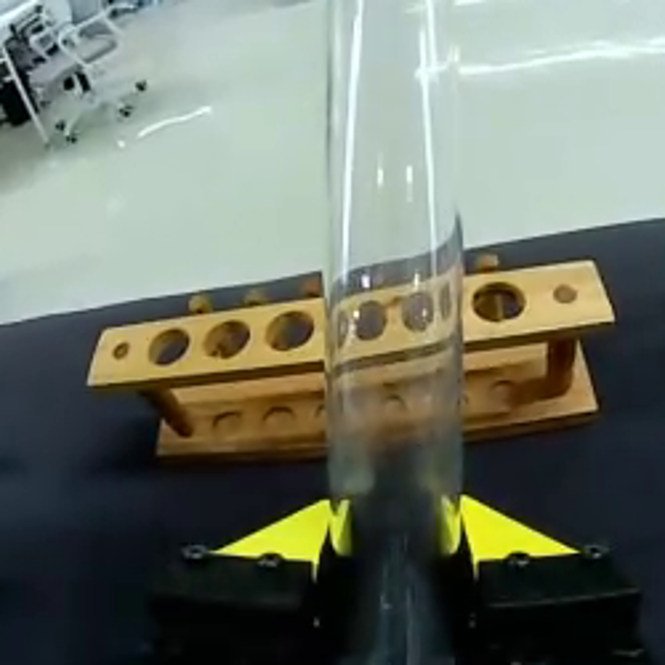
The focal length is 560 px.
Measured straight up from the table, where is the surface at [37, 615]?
~0.0 inches

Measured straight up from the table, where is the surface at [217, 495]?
~0.0 inches

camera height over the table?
~10.1 inches

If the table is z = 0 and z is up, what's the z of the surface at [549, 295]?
~3.2 inches

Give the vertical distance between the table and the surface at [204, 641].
~7.1 inches

